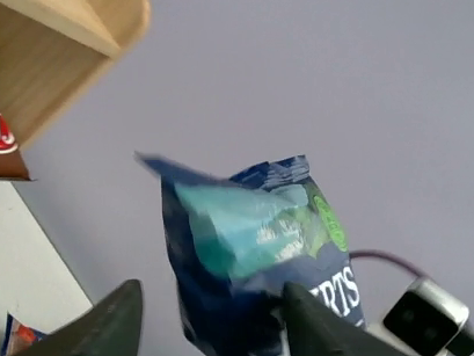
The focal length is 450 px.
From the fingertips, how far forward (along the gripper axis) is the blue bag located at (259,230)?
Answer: 1.1 cm.
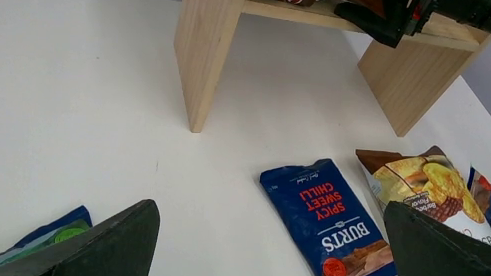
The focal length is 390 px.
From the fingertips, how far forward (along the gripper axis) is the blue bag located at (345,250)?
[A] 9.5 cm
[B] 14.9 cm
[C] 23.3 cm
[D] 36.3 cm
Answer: B
